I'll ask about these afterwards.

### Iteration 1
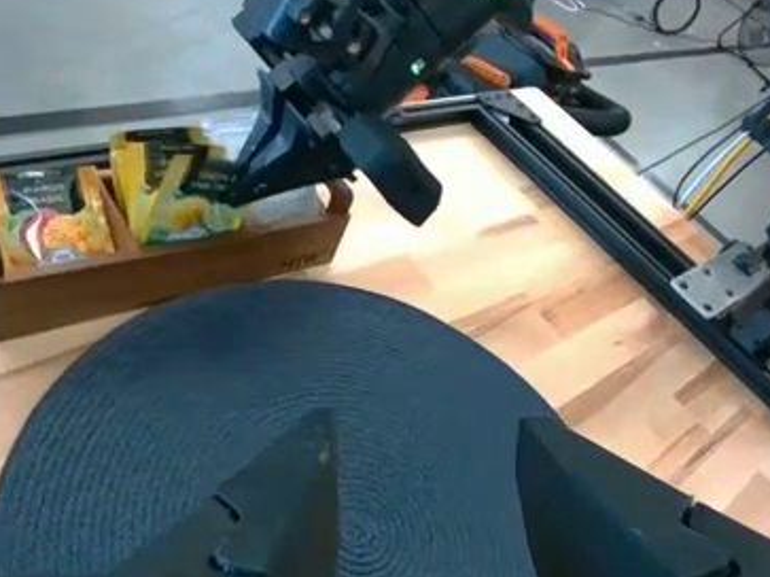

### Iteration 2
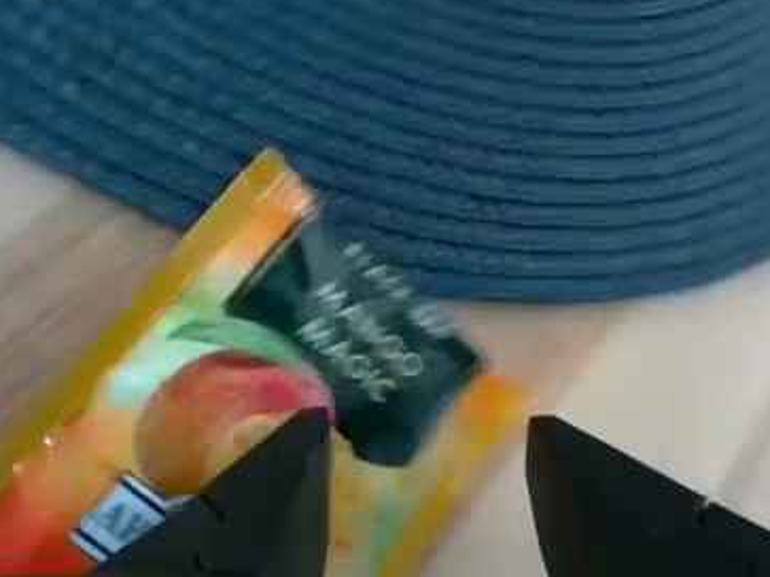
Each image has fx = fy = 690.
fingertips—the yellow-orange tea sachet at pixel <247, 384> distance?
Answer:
3.2 cm
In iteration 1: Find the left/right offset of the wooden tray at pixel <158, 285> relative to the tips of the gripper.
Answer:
left 14.7 cm
